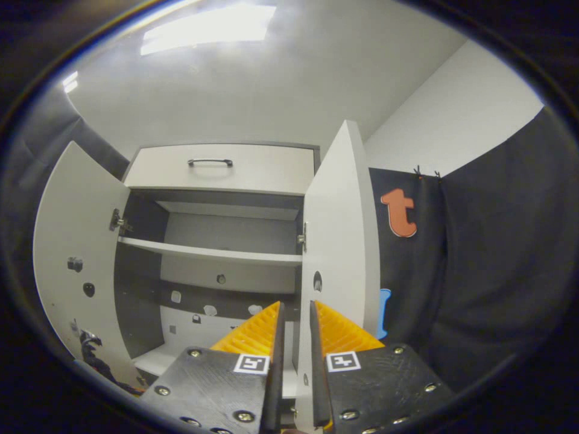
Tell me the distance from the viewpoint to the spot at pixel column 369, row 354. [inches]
About 2.4 in
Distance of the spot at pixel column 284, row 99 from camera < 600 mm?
No
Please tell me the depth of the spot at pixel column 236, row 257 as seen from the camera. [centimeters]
About 37.4 cm
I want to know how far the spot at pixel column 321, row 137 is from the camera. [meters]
About 1.911 m
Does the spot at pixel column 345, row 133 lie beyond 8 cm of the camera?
Yes
